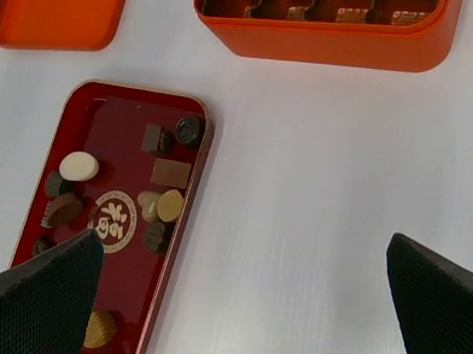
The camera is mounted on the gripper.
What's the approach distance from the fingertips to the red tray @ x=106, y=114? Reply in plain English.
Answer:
Still 10.1 inches.
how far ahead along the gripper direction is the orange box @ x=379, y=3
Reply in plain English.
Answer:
Around 8.5 inches to go.
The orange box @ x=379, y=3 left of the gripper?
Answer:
No
